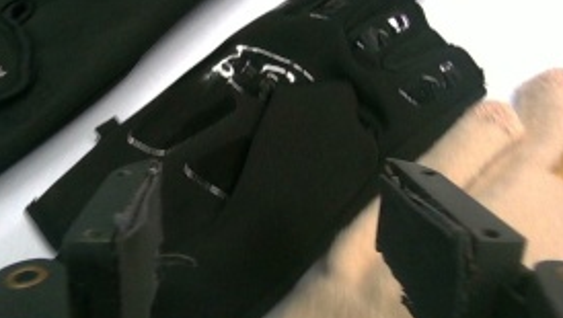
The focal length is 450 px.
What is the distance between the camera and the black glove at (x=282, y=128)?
17 centimeters.

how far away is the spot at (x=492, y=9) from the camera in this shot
24 centimeters.

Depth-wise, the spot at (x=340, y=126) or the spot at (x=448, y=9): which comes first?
The spot at (x=340, y=126).

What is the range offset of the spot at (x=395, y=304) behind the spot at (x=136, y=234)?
6 centimeters.

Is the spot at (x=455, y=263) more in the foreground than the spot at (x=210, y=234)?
Yes.

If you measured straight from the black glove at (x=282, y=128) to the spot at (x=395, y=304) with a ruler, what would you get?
7 centimeters.

